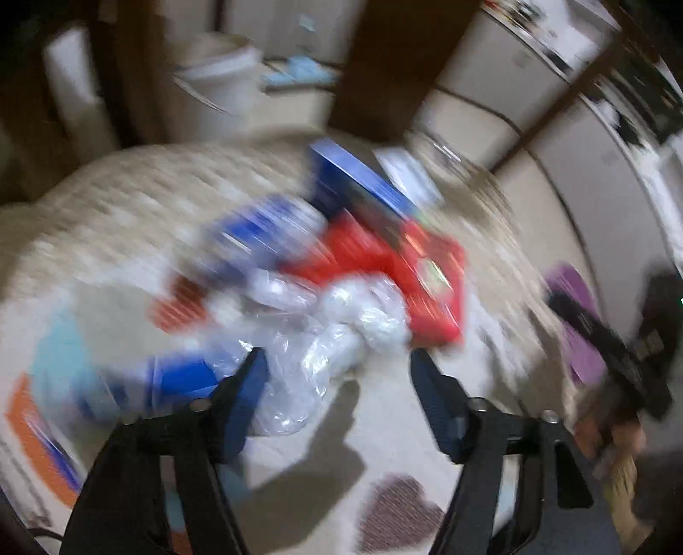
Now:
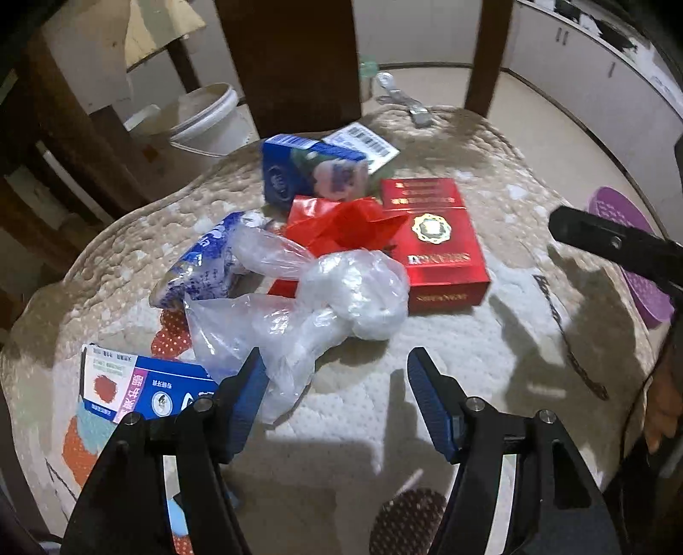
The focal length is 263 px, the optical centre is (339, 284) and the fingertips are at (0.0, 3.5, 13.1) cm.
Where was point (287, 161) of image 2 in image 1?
[340, 180]
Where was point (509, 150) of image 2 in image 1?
[508, 217]
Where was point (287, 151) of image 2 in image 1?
[343, 174]
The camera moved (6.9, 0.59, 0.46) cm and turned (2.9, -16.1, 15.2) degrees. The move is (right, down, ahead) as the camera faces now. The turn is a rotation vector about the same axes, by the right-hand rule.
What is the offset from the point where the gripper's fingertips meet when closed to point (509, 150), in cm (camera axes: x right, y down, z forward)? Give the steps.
Match in image 1: (508, 217)
Lens distortion: too large to triangulate
Depth by eye ≈ 19.9 cm
Right of the camera ≈ 17.1 cm
Down from the camera ≈ -13.5 cm
From the fingertips = (right, down, depth) - fingertips = (17.1, -13.5, 19.9) - (0.0, 3.5, 13.1) = (17.1, -17.0, 6.8) cm
Would the fingertips close on that exact spot? no
